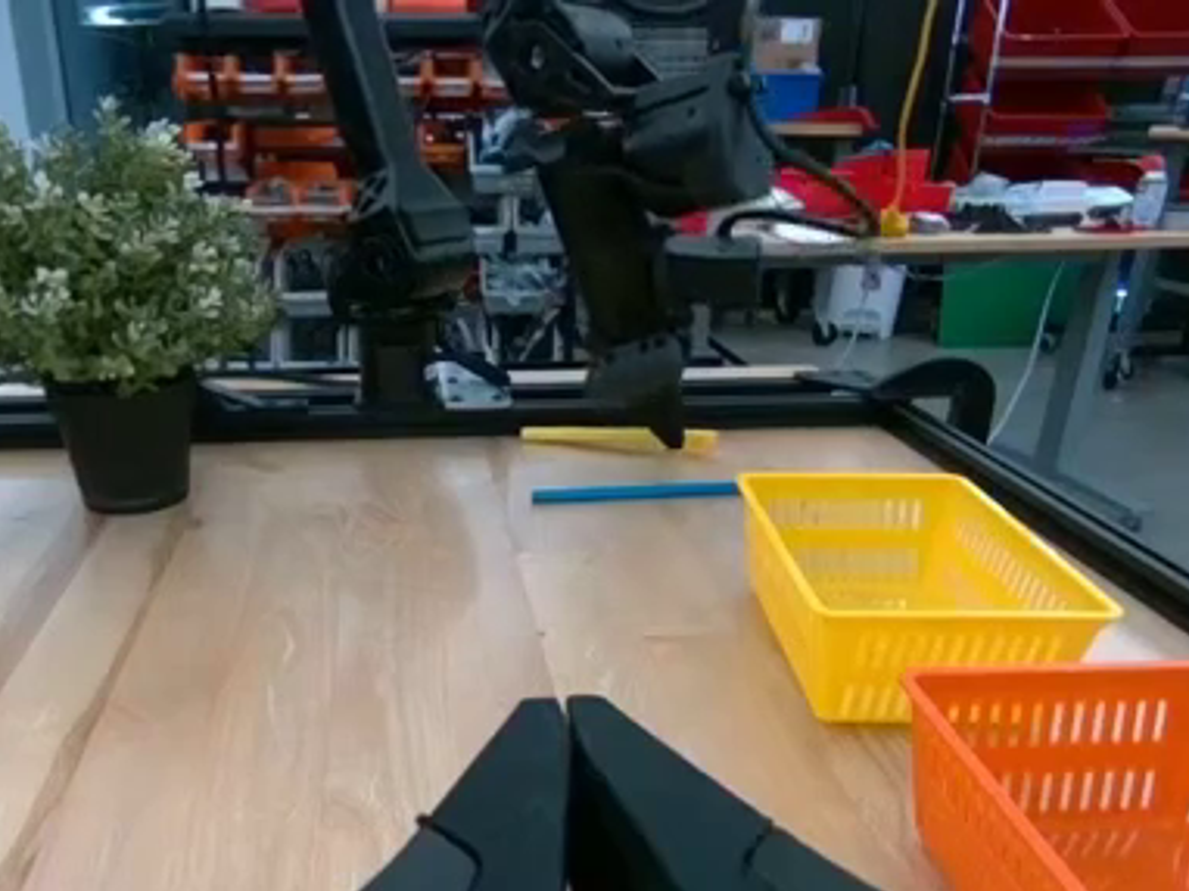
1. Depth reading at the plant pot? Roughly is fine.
Roughly 574 millimetres
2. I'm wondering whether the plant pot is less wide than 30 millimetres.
No
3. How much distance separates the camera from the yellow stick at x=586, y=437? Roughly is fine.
Roughly 735 millimetres
